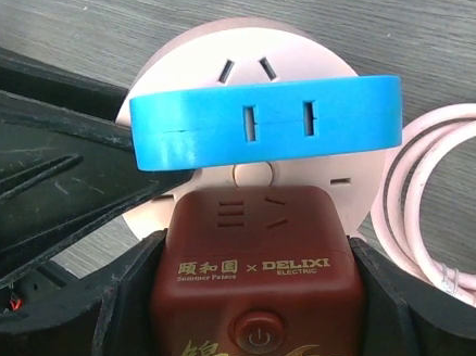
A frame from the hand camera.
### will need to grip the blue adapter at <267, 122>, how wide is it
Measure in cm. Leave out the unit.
1.9

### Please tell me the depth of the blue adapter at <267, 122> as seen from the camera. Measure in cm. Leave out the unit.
10.9

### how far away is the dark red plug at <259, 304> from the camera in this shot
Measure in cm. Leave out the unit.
10.4

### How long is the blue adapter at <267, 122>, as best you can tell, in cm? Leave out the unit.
7.2

